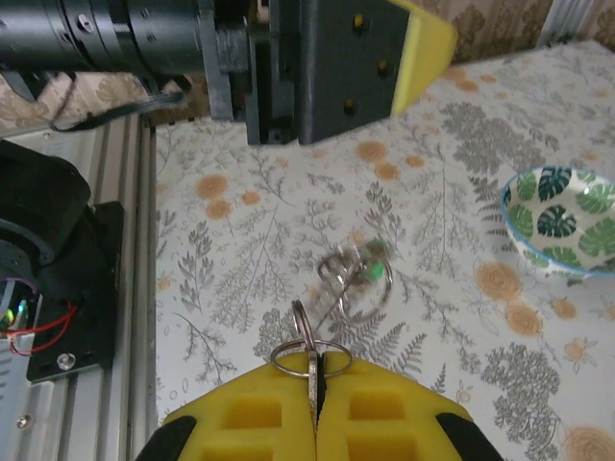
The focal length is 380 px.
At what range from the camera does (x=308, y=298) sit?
0.35 meters

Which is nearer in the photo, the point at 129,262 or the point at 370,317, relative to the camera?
the point at 370,317

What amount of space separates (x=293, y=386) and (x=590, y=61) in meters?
0.72

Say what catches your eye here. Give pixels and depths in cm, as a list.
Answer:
- keys (311, 360): 8.3 cm

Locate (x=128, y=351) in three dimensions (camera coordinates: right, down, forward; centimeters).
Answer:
(-16.3, 10.9, 33.4)

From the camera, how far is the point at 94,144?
524 millimetres

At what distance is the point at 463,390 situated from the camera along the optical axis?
0.29 meters

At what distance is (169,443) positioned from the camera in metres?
0.06

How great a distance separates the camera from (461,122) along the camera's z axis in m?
0.50

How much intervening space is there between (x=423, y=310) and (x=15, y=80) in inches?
12.75

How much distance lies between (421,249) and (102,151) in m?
0.44

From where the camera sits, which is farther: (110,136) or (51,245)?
(110,136)

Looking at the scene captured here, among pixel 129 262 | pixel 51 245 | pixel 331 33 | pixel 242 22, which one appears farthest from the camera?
pixel 129 262

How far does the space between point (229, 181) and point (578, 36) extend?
65.7 centimetres

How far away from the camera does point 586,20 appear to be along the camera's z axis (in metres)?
0.62

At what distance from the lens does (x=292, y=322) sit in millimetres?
339

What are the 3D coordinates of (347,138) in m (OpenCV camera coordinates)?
(0.049, -0.120, 0.494)

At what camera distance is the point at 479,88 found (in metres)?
0.54
